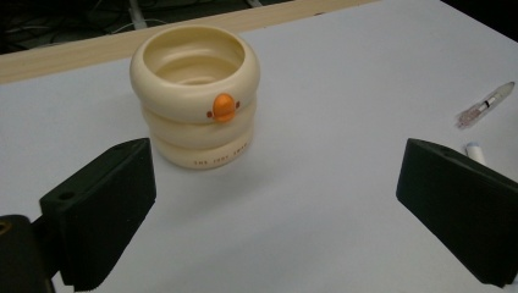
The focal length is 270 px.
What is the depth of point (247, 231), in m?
0.224
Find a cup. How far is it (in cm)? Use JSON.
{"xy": [196, 101], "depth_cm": 18.6}
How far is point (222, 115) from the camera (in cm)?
19.5
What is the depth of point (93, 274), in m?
0.065
